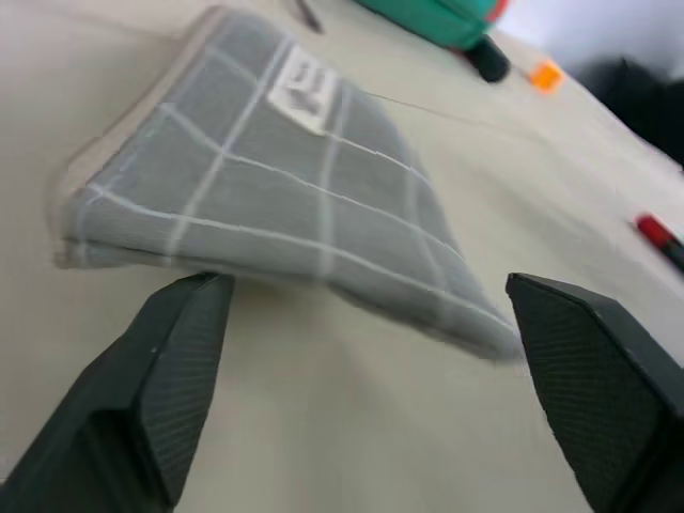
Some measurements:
Operator: What is the depth value of point (148, 378) (cm)? Number only.
Robot: 5.9
Operator: Please identify which of point (266, 180) and point (157, 201) is nearest the camera.
Robot: point (157, 201)
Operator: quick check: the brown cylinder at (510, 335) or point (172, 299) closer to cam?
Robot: Not in view
Operator: Where in the image can you see a red marker?
Robot: (665, 237)
